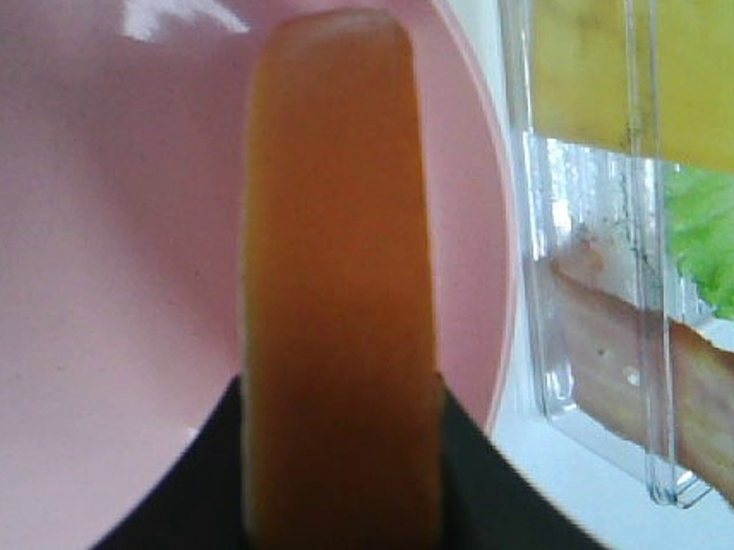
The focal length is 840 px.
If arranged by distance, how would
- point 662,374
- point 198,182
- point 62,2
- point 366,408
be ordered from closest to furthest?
1. point 366,408
2. point 62,2
3. point 198,182
4. point 662,374

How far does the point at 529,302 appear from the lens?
0.273 meters

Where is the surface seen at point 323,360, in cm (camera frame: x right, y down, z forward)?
(-0.4, 0.8, 7.8)

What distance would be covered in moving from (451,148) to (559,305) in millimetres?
82

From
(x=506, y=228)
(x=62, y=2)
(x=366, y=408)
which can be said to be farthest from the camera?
(x=506, y=228)

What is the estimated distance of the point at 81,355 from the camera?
0.586 ft

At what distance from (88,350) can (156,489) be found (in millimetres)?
99

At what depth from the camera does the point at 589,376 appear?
0.265 meters

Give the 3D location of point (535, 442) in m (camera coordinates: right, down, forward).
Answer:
(0.056, 0.056, 0.291)

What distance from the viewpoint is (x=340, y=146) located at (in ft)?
0.268

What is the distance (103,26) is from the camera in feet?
0.539

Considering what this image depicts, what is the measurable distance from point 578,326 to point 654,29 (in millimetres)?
96

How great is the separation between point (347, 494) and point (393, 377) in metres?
0.011

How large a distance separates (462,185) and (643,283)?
59 millimetres

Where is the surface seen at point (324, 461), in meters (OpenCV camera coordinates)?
(-0.004, 0.017, 0.077)

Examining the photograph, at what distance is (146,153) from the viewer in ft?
0.579

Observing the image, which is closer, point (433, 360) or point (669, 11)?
point (433, 360)

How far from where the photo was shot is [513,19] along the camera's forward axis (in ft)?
0.783

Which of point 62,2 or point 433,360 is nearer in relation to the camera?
point 433,360

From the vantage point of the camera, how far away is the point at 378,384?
0.257ft

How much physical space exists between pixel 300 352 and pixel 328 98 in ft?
0.083

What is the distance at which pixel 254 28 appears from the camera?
0.597ft
